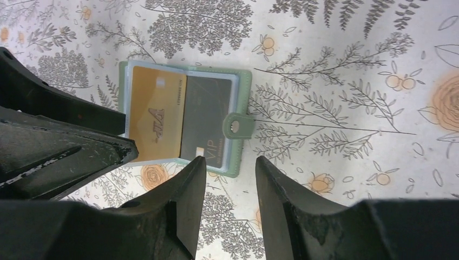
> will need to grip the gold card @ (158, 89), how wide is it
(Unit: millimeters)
50 mm.
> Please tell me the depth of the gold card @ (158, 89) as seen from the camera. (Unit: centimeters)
22.4 cm.
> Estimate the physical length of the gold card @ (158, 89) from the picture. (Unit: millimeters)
88 mm.
